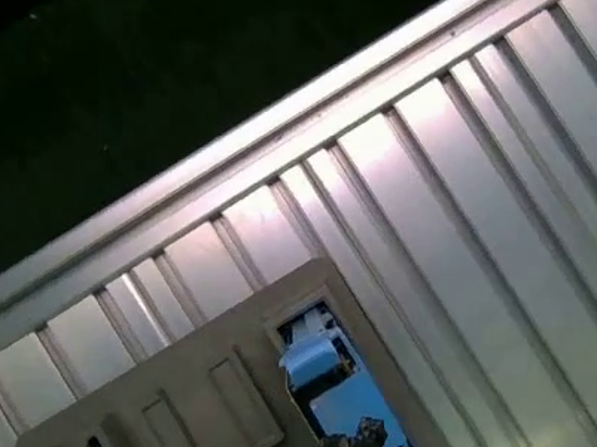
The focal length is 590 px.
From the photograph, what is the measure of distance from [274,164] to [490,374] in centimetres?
17.5

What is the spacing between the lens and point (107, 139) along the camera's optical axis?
3.776 ft

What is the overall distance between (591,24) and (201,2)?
953 mm

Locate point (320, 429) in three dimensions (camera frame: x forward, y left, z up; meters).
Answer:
(0.186, -0.007, -0.065)

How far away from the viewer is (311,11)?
115.6cm

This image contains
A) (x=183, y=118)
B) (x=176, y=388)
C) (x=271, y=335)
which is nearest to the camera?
(x=271, y=335)

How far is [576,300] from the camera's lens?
34.3 centimetres

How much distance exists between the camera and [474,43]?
348 millimetres

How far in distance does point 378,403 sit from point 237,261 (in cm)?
17.6

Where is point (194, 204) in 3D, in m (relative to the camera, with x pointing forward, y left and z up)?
(0.346, 0.060, 0.011)

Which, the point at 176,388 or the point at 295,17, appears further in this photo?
the point at 295,17

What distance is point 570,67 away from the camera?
0.348 meters

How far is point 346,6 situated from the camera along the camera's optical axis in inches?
45.42

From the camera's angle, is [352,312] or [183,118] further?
[183,118]

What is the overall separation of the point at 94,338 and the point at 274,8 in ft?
3.137

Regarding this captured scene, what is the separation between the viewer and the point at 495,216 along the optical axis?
34.5 centimetres

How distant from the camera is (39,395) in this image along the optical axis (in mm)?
341

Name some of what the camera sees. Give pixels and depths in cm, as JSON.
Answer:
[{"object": "holder", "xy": [194, 385], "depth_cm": 33.3}, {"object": "disk", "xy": [320, 362], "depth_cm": 18.2}]
